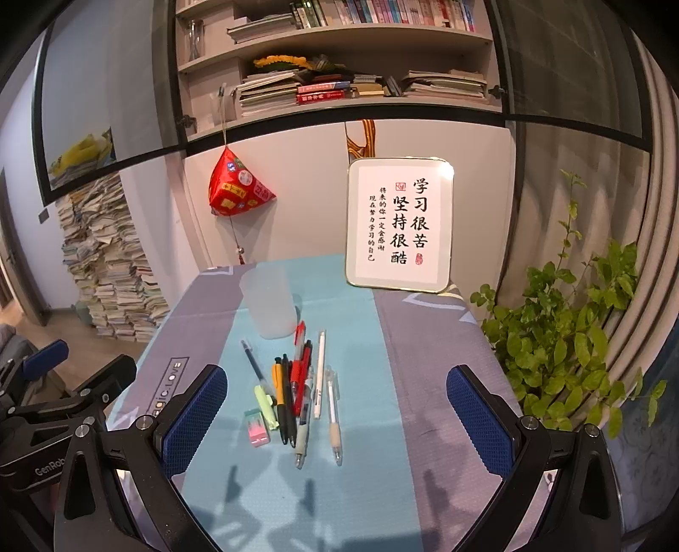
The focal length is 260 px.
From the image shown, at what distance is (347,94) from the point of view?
0.578 meters

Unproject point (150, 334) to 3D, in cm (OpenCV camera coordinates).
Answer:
(-100.6, 23.9, 113.6)

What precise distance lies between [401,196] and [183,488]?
540 millimetres

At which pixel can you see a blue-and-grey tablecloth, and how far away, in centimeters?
(425,361), 32.6 centimeters

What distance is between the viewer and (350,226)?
1.553 ft

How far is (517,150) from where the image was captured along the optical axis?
61.0 cm

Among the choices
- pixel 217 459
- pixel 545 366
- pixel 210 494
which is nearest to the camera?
pixel 210 494

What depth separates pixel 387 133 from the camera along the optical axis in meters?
0.622

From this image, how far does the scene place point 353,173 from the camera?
1.488 ft

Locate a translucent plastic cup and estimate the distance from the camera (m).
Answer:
(268, 302), 0.358 m

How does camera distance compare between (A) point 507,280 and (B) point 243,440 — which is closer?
(B) point 243,440

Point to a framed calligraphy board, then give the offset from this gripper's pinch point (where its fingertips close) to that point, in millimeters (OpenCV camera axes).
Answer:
[399, 225], offset (108, -151, 314)

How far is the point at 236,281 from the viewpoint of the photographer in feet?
1.840

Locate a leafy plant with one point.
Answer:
(560, 340)

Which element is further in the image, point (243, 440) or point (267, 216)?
point (267, 216)

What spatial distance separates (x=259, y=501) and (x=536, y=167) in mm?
1029

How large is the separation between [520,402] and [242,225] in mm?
930

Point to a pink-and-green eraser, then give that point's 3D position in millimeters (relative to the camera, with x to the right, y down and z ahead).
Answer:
(257,427), at (-91, 155, 258)

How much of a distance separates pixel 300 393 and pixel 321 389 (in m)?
0.027

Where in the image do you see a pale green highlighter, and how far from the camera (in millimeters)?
[266,401], 289 millimeters

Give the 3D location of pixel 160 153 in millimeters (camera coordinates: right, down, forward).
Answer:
(-497, -384, 534)

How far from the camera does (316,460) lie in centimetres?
23.0

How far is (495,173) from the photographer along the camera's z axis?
65.3 cm
